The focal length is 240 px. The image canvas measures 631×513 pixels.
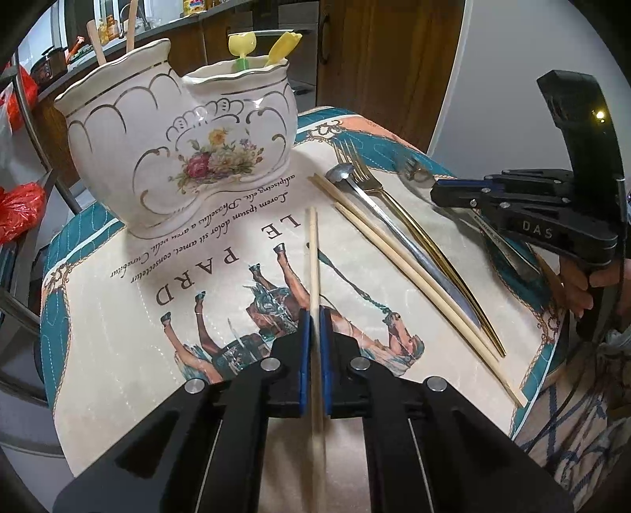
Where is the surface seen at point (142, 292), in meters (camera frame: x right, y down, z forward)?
(-0.114, 0.022, 0.131)

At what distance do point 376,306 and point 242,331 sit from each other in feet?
0.249

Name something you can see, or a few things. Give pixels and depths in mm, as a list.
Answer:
- slim silver spoon (378, 213): 175 mm
- printed horse-pattern cloth (130, 299): 127 mm
- pale wooden chopstick (313, 252): 153 mm
- gold fork (398, 213): 176 mm

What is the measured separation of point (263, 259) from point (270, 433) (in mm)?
101

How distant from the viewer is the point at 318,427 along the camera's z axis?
9.5cm

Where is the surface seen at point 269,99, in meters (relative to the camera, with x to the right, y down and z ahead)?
(-0.028, -0.104, 0.131)

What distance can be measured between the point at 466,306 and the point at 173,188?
0.203m

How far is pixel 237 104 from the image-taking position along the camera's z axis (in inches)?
4.84

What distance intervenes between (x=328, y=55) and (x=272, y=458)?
748mm

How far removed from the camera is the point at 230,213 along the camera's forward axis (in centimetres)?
17.0

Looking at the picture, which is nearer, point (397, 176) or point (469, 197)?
point (469, 197)

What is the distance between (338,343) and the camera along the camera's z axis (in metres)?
0.094

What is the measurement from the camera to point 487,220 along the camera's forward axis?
0.431 feet

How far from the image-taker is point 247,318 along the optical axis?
127 mm

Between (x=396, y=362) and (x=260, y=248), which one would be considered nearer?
(x=396, y=362)

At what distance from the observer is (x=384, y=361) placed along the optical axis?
115mm

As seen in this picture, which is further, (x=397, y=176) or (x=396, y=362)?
(x=397, y=176)

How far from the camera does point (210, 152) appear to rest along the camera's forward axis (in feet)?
0.454
